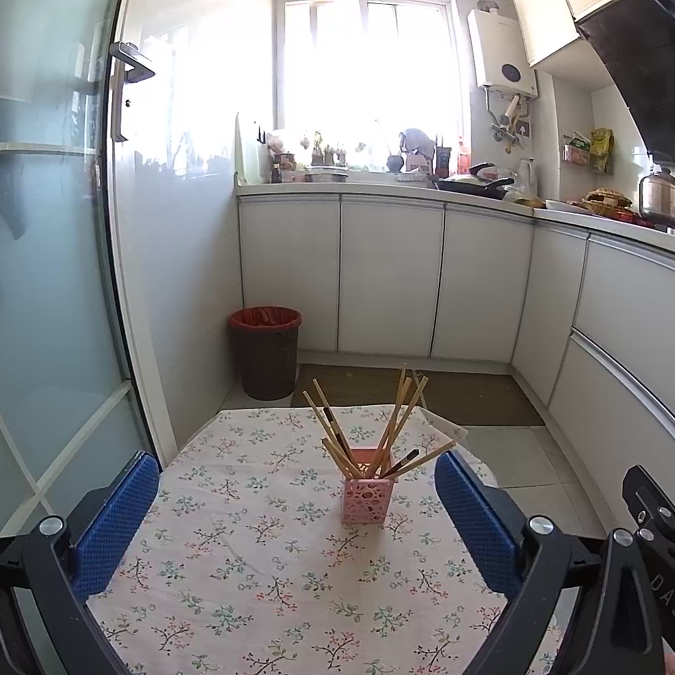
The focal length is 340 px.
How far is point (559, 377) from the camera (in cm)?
92.0
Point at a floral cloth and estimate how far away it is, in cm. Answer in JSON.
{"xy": [242, 593], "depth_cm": 36.7}
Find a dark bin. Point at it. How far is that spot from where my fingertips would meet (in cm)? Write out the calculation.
Where the fingertips would meet: at (297, 448), depth ≈ 13.1 cm
Dark bin: at (263, 331), depth ≈ 112.8 cm
Ahead = object depth − fingertip depth = 112.8 − 13.1 = 99.7 cm
Right of the fingertips ≈ -11.6 cm
Down from the fingertips ≈ -12.8 cm
Distance = √(ahead² + right² + down²) = √(99.7² + (-11.6)² + (-12.8)²) = 101.2 cm
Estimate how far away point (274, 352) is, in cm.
118.4
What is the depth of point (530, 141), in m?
1.254
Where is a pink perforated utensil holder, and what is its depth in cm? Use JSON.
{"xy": [364, 501], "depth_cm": 45.5}
